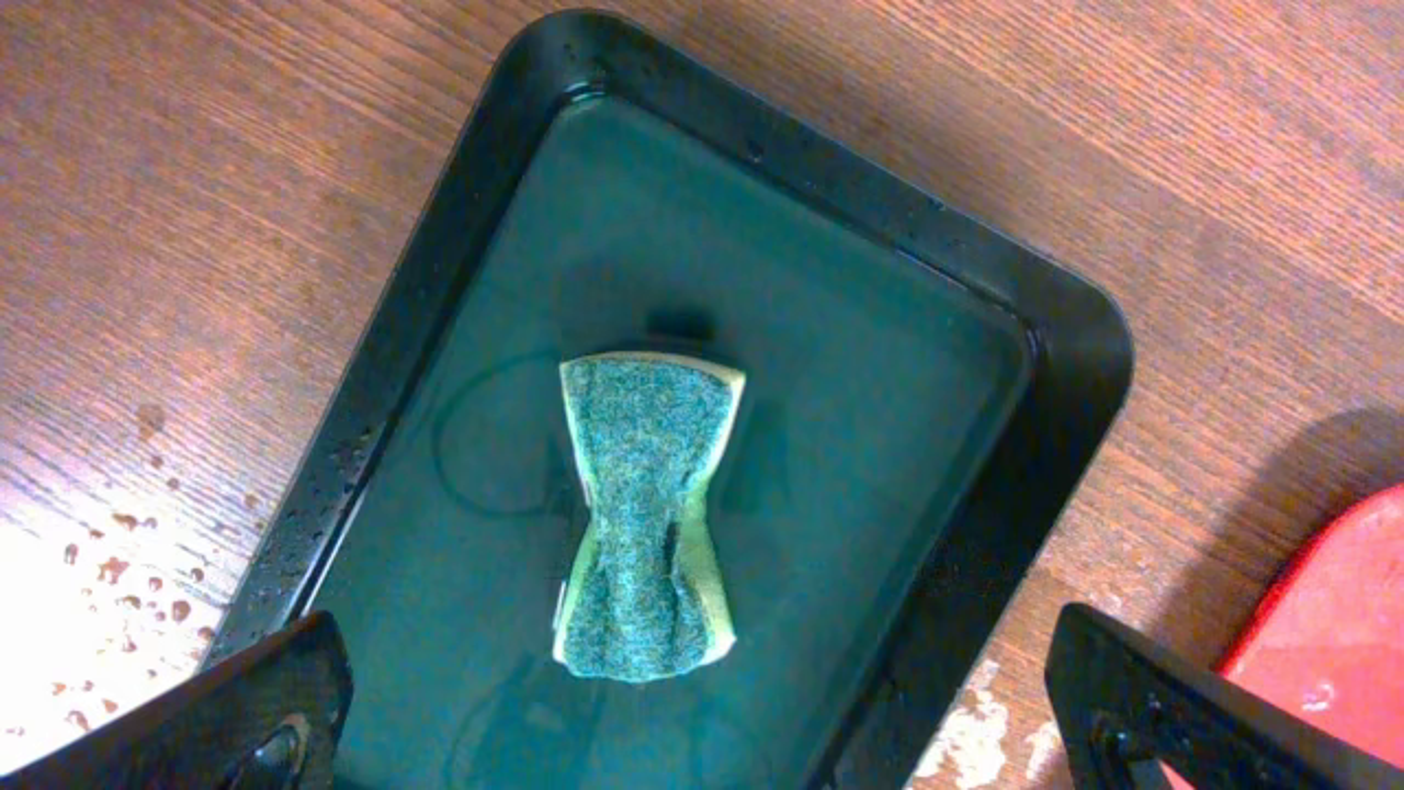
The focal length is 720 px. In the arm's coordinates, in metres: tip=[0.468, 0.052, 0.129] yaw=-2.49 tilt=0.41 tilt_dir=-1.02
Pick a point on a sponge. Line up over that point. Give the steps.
Sponge: pixel (650, 402)
Going straight down, the gripper lands at: (682, 495)
Error right in the image ≈ -0.010 m
Error up in the image ≈ 0.026 m
Image right, in the arm's axes = (cos(yaw), sin(yaw)) = (cos(-2.49), sin(-2.49)) = (-0.795, -0.606)
Image up, in the arm's axes = (-sin(yaw), cos(yaw)) = (0.606, -0.795)
Move = error right · image right + error up · image up = -0.010 · (-0.795, -0.606) + 0.026 · (0.606, -0.795) = (0.024, -0.015) m
New position = tip + move = (0.468, 0.052) + (0.024, -0.015) = (0.492, 0.037) m
Length of the move = √(0.024² + (-0.015)²) = 0.028 m
Already lined up (within 0.02 m)? 0.028 ≥ 0.02, so no
